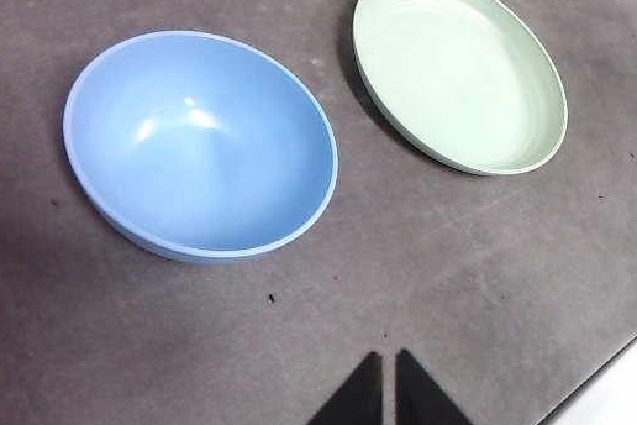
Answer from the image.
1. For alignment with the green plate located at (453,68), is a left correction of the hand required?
No
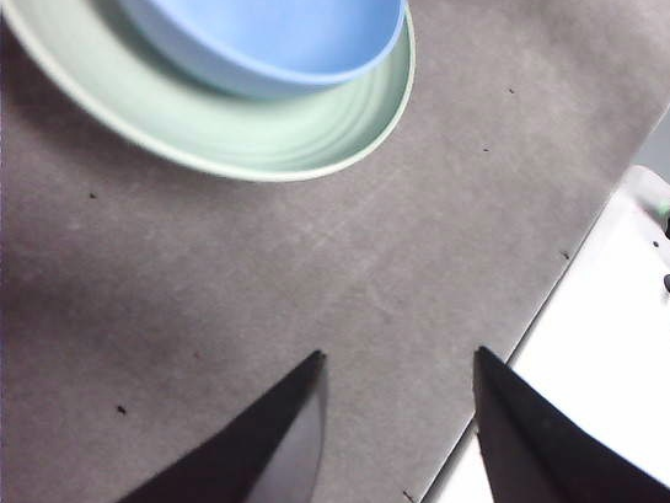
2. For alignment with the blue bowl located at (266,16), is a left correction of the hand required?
Yes
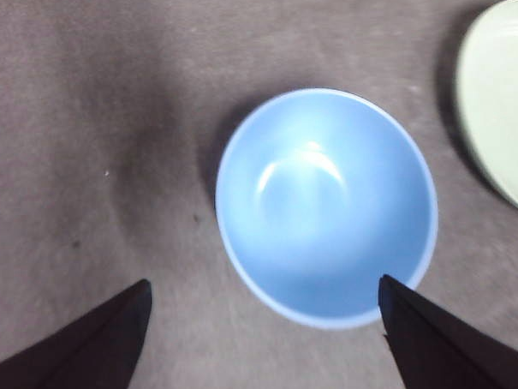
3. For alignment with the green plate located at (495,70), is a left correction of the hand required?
No
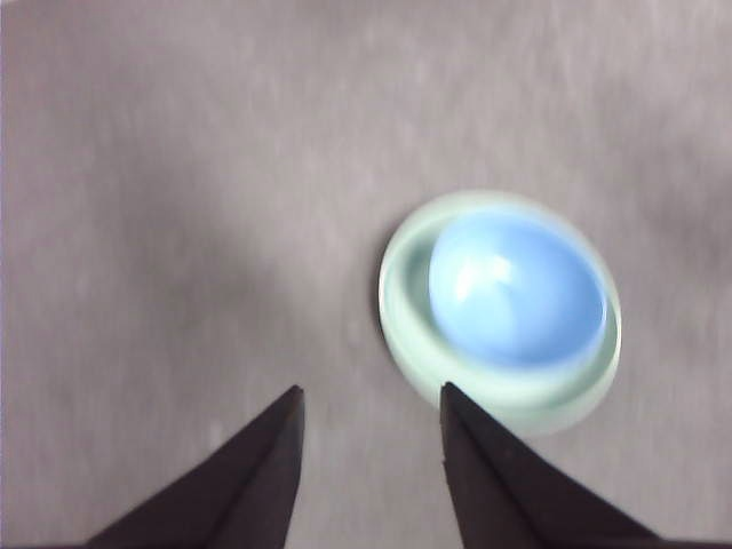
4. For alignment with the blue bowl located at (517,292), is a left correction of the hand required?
No
